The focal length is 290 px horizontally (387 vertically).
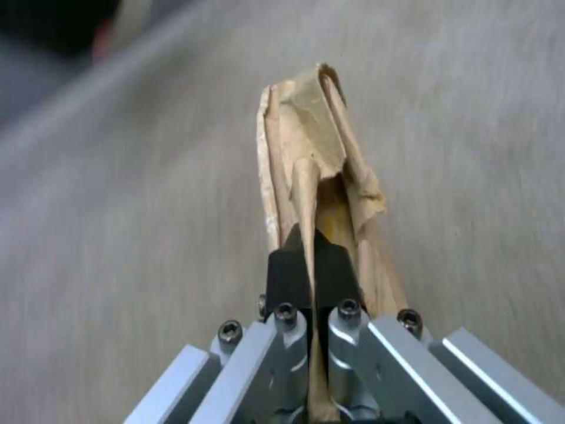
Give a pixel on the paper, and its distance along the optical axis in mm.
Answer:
(315, 165), 132 mm

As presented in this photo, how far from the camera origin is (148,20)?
802mm

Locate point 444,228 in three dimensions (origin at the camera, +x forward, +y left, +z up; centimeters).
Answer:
(24.2, -13.6, -1.2)

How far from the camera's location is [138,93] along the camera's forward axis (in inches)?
25.45

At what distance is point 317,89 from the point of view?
0.464 ft

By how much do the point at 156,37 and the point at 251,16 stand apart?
320mm

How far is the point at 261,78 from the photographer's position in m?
0.496

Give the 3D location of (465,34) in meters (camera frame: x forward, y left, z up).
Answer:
(0.381, -0.244, 0.174)

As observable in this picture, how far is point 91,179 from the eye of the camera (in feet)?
1.615

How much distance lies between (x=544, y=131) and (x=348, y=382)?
296 millimetres

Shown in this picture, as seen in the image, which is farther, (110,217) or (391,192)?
(110,217)

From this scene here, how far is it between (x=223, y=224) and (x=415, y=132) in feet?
0.733

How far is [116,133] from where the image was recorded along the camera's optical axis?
0.563 meters

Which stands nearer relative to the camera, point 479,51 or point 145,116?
point 479,51

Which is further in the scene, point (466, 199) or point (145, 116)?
point (145, 116)

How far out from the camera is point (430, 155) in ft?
0.947

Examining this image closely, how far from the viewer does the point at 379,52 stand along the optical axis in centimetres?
42.4

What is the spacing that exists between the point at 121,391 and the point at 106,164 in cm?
35.6
